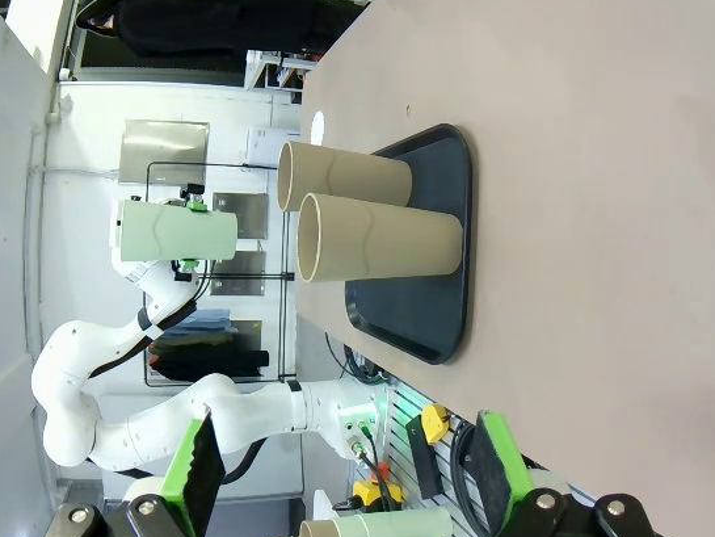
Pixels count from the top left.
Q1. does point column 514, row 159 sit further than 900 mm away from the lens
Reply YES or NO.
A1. NO

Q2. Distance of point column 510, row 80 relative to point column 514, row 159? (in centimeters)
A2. 7.7 cm

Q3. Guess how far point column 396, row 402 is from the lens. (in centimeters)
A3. 93.9 cm

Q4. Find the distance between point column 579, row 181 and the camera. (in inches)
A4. 13.3 in

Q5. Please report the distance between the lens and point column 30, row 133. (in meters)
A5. 3.390 m

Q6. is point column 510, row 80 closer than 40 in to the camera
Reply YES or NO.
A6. YES

